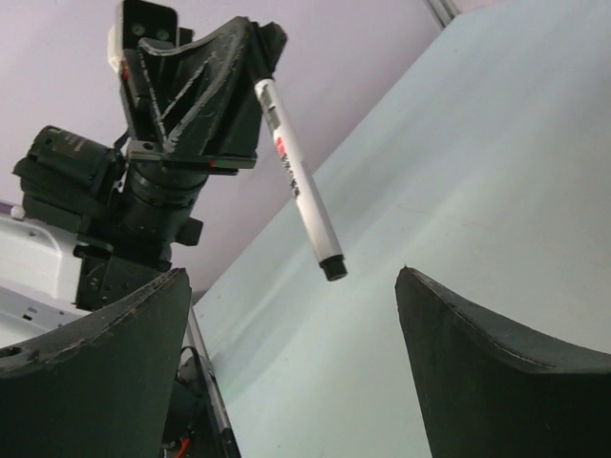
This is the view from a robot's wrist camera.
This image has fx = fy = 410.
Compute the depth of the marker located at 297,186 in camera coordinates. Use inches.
About 6.7 inches from the camera.

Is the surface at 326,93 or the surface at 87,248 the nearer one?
The surface at 87,248 is nearer the lens.

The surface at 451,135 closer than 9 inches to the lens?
no

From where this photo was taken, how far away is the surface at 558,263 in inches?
Depth: 11.9 inches.

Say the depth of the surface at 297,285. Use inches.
Estimated at 20.6 inches.

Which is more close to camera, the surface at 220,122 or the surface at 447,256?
The surface at 220,122.

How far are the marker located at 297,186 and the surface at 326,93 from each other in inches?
Looks like 25.2 inches.

